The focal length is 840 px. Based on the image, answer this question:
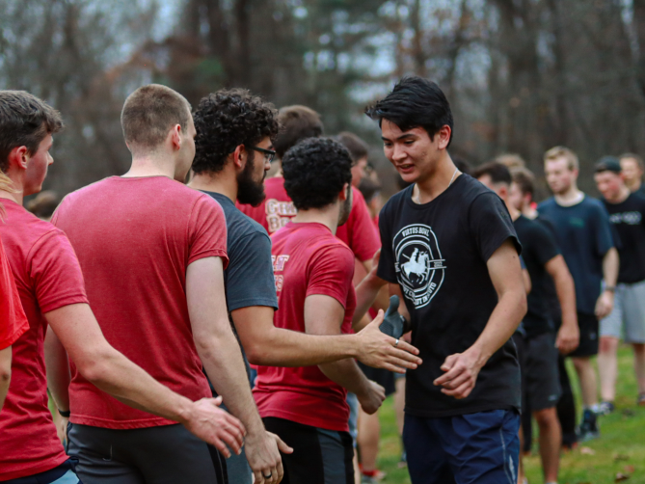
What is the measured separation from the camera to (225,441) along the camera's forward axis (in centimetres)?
262

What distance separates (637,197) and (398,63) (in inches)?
819

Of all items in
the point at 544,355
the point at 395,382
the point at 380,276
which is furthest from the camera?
the point at 395,382

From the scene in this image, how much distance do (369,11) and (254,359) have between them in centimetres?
2574

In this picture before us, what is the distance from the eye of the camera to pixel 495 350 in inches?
133

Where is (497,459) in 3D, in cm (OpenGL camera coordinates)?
(72, -90, -346)

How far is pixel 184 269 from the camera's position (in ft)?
9.85

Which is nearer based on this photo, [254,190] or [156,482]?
[156,482]

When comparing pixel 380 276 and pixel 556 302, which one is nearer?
pixel 380 276

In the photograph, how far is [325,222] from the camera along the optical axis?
3.90 m

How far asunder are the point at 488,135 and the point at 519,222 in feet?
78.7

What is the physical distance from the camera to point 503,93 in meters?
28.3

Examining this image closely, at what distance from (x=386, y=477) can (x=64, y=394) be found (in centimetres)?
432

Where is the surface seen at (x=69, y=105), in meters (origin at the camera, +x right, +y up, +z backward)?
(-8.06, 4.35, -26.66)

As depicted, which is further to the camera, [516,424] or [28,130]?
[516,424]

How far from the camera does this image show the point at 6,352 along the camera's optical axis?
2520mm

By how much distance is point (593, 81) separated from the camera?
26.1 m

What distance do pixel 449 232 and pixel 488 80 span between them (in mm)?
27132

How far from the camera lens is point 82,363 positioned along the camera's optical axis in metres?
2.59

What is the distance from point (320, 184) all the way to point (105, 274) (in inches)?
48.2

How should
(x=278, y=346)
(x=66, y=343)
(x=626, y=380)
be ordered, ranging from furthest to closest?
(x=626, y=380) → (x=278, y=346) → (x=66, y=343)

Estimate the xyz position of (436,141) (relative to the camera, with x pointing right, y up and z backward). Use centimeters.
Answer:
(49, 44, -363)

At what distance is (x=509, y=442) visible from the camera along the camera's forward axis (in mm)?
3526
